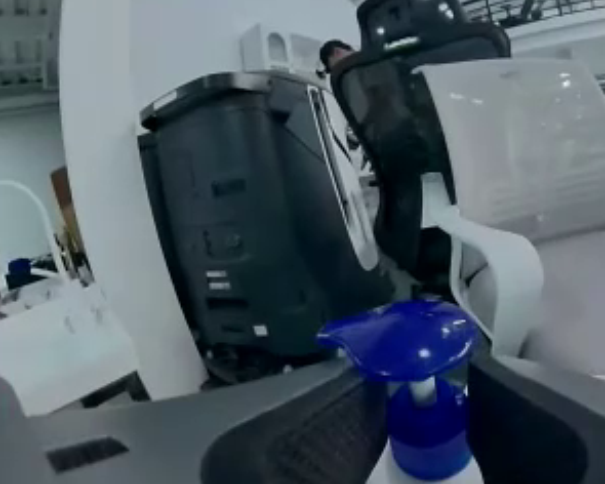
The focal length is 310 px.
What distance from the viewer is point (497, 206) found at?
0.497 m

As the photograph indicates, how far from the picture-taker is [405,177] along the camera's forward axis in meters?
0.861

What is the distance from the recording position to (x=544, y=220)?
1.672ft

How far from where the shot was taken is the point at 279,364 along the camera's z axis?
1059mm

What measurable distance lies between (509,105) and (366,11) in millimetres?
475

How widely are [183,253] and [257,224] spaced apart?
0.362 meters

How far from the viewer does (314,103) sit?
106.1 centimetres

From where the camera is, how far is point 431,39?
0.607 metres

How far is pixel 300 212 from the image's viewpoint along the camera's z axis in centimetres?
100.2

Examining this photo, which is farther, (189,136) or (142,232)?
(142,232)

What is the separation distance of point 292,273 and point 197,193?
1.273 feet

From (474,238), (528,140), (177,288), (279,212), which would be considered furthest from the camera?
(177,288)

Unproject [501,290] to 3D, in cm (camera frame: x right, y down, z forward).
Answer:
(17.9, 5.0, 24.7)

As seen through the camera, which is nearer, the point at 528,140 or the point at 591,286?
the point at 591,286

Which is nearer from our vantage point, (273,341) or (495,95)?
(495,95)

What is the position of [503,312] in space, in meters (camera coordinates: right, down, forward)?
(0.192, 0.077, 0.262)

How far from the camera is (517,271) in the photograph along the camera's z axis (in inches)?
9.52

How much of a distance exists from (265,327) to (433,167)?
722 mm

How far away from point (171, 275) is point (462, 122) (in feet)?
3.628

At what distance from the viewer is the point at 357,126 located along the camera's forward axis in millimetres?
876

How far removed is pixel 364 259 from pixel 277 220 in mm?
428

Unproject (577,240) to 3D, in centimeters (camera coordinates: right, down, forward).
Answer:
(57.5, 1.3, 48.8)

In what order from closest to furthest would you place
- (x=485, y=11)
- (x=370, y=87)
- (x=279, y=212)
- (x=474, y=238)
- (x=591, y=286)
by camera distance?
(x=474, y=238) < (x=591, y=286) < (x=370, y=87) < (x=279, y=212) < (x=485, y=11)
